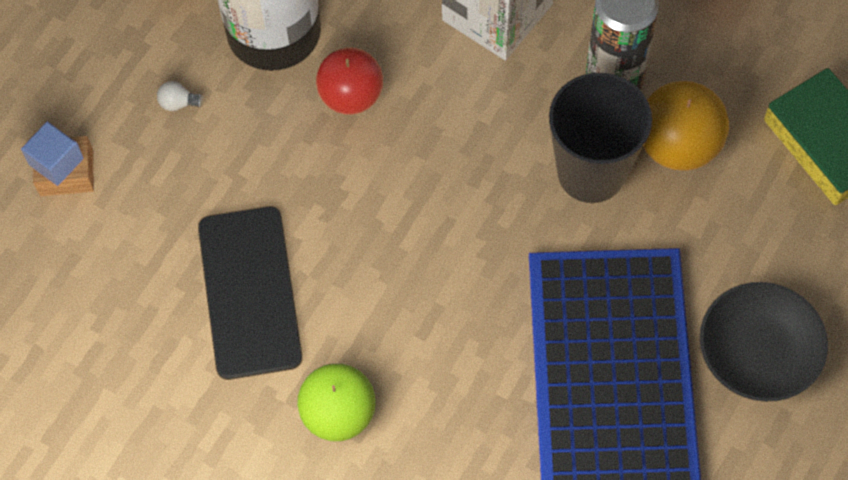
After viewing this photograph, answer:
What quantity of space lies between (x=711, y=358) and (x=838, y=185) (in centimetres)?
19.2

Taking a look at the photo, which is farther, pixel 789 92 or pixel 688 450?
pixel 789 92

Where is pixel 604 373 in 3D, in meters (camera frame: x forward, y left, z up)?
(1.478, -0.150, -0.111)

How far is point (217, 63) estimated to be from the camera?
162.2 cm

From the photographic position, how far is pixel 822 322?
1.482 m

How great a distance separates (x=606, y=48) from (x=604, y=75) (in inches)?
1.35

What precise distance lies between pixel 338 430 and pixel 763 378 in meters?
0.360

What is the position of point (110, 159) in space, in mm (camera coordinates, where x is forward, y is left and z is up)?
(1584, 280, 72)

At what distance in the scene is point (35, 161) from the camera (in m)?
1.522

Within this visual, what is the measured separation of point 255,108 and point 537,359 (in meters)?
0.350

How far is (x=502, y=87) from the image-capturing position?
1607mm

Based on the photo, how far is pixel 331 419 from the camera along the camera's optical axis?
56.26 inches

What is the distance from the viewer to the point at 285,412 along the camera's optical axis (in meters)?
1.487

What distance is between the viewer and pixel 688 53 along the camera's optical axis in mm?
1619

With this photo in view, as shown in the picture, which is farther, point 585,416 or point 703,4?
point 703,4

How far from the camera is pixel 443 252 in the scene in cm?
154.3
